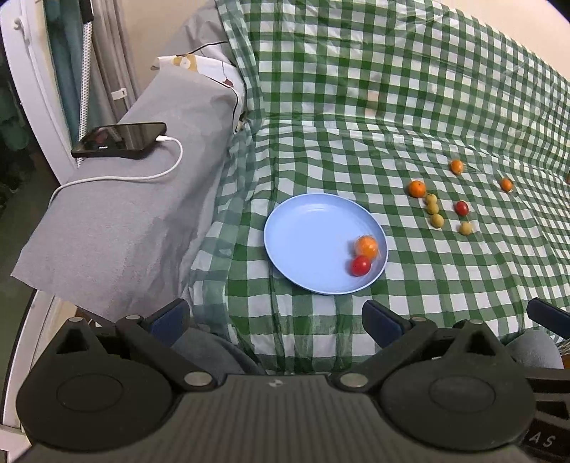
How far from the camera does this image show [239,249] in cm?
40.6

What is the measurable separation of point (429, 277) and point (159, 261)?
407mm

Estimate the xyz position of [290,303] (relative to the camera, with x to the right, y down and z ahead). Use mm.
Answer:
(18, 91, 361)

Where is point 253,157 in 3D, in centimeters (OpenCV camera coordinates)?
(-5.2, -17.5, 55.8)

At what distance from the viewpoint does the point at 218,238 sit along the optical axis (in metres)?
0.39

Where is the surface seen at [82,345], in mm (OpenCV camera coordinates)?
(-72, 40, 72)

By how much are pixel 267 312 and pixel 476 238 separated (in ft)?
1.49

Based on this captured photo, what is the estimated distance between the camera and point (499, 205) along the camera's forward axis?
19.85 inches

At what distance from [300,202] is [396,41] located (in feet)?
1.80

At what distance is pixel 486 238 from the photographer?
0.44 meters

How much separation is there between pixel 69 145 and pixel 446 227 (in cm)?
123.0

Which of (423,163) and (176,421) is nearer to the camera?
(176,421)

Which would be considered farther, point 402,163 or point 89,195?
point 402,163

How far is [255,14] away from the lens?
0.50 meters

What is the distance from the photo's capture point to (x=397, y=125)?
677mm

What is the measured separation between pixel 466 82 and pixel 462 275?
61.0 cm

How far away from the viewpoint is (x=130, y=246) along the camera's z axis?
0.851 ft

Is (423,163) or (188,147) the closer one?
(188,147)

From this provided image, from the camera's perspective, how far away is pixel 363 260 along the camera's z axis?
37.9cm

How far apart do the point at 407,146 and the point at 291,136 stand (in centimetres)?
31.4

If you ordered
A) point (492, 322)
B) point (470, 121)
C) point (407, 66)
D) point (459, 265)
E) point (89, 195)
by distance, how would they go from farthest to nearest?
point (470, 121) > point (407, 66) > point (459, 265) > point (492, 322) > point (89, 195)

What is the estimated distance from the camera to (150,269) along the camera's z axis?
278mm

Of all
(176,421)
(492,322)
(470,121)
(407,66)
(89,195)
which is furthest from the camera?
(470,121)
